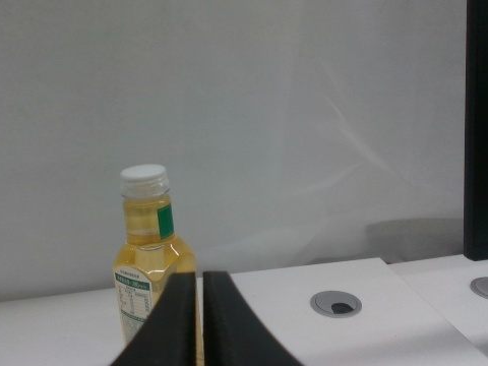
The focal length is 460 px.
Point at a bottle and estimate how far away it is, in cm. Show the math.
Location: (157, 255)
Endpoints: (117, 257), (187, 245)
Size in pixels = √((187 - 117)² + (257 - 245)²) = 71 px
Physical size ≈ 5.9 cm
Distance from the camera = focal length · physical size / size in pixels = 460 · 5.9 / 71 = 38.2 cm
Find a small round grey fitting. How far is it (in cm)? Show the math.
Location: (334, 304)
Endpoints: (310, 304), (361, 304)
Size in pixels = 361 - 310 = 51 px
Physical size ≈ 5.6 cm
Distance from the camera = focal length · physical size / size in pixels = 460 · 5.6 / 51 = 50.5 cm
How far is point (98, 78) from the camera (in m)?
0.540
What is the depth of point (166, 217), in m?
0.369
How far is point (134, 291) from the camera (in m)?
0.370
